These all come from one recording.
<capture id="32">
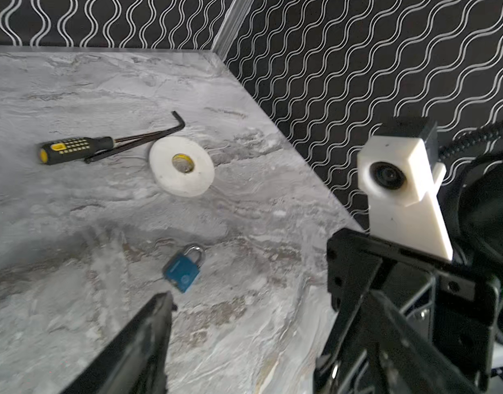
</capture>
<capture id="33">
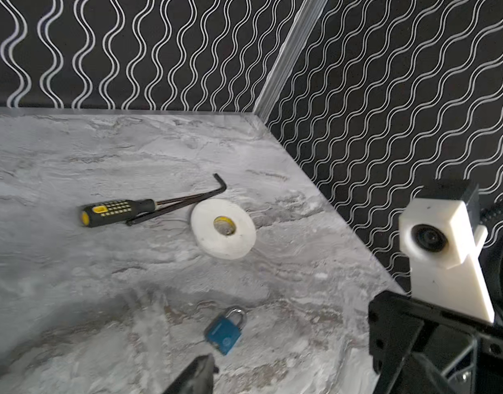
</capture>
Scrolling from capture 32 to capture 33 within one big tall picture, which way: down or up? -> up
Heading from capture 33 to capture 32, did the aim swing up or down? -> down
